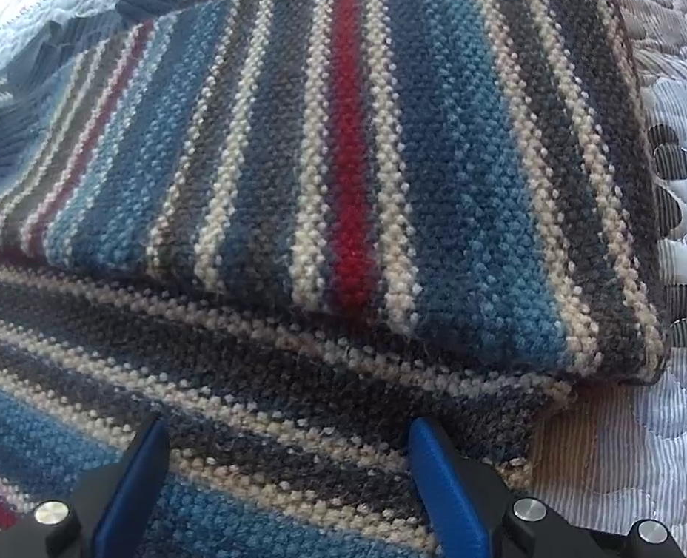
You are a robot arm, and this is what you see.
* **camera range to point (101,110):** 18.1 cm
* **camera range to point (491,115):** 12.8 cm
* **camera range to point (232,380):** 12.2 cm
* **camera range to point (535,386):** 10.3 cm
* **camera range to point (529,208):** 11.6 cm
* **camera range to point (295,100):** 14.7 cm
* **direct distance point (491,115)–point (295,100):** 6.5 cm
* **camera range to point (505,14):** 13.9 cm
